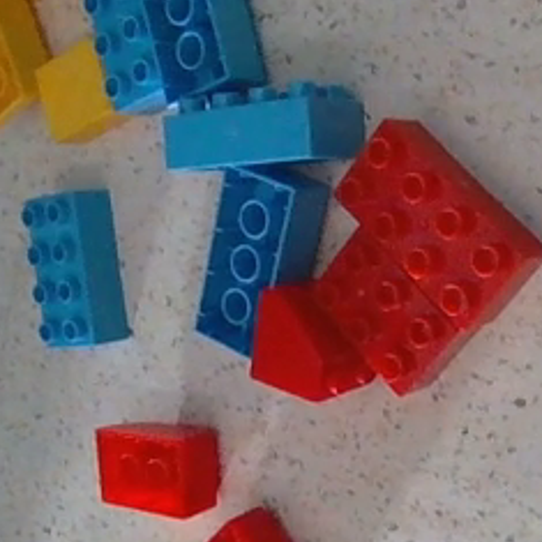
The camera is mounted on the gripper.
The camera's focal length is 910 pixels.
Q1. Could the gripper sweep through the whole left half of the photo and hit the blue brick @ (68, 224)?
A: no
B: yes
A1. B

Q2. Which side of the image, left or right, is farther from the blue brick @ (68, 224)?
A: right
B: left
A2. A

